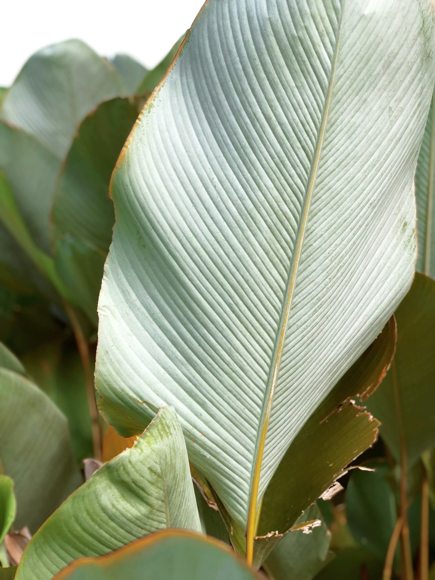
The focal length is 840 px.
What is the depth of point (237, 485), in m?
0.545
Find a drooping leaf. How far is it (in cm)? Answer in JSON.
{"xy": [88, 201], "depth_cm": 81.1}
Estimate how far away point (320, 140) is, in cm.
52.5
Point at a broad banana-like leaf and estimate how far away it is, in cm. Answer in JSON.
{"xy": [319, 449], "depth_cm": 59.0}
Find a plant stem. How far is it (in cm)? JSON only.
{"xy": [88, 379], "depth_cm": 86.9}
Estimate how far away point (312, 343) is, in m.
0.541
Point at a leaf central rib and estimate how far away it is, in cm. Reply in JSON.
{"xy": [286, 316], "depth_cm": 53.5}
